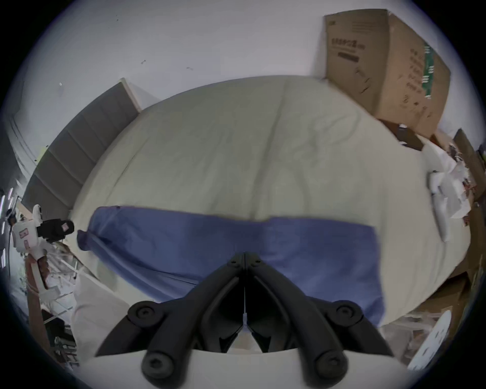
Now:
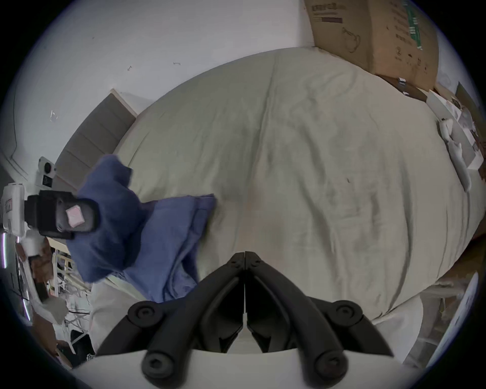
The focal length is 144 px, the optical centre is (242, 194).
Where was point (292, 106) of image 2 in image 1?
[294, 147]
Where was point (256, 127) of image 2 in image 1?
[259, 164]
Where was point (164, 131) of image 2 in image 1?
[167, 140]
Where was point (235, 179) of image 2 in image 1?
[235, 212]
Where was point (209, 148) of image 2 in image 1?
[212, 174]
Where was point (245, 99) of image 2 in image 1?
[252, 129]
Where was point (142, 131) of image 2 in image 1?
[144, 131]
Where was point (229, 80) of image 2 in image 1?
[238, 101]
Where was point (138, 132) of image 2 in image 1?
[139, 130]
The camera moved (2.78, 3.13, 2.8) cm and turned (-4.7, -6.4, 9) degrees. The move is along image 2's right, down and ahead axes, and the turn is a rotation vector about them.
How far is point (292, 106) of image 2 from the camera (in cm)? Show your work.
Same point in image 1: (294, 147)
Lens distortion: too large to triangulate
Estimated depth ≈ 24.5 cm
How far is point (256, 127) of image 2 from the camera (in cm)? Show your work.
Same point in image 1: (259, 164)
Lens distortion: too large to triangulate
Estimated depth ≈ 24.6 cm
